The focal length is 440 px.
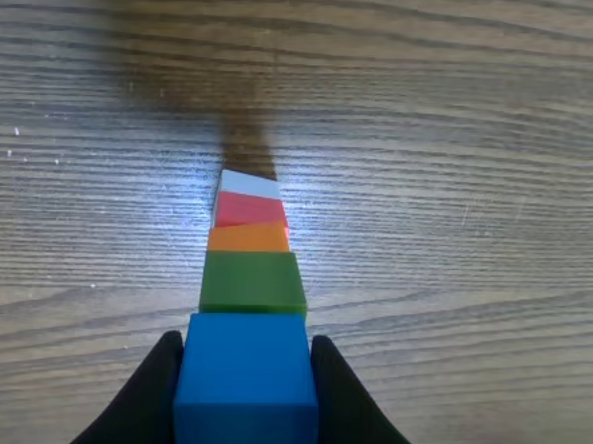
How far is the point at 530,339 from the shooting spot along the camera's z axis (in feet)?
0.852

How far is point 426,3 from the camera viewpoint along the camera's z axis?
0.179 m

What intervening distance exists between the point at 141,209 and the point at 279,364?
137 millimetres

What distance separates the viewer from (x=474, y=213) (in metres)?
0.221

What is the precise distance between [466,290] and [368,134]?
103mm

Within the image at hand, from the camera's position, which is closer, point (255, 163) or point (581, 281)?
point (255, 163)

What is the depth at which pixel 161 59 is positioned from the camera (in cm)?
17.3

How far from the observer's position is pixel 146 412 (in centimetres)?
6.4

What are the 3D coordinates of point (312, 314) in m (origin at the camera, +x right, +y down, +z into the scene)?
(0.008, 0.049, 0.234)

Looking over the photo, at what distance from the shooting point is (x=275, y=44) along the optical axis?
0.177m

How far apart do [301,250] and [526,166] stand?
11.0 cm

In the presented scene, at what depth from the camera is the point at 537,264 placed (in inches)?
9.39

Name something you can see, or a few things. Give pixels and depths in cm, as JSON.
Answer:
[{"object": "green cube", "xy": [250, 282], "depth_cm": 11.1}, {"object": "blue plastic cube", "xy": [246, 404], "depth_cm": 7.4}, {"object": "orange cube", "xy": [249, 238], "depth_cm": 13.8}, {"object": "white cube", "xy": [249, 185], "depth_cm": 18.6}]

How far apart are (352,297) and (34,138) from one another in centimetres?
17.0

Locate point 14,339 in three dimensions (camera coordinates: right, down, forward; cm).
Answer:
(-15.1, 6.3, 21.6)

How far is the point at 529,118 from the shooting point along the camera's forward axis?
205 mm

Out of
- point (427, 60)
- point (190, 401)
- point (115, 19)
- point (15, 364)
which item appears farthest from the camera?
point (15, 364)

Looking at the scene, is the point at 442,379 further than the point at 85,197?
Yes
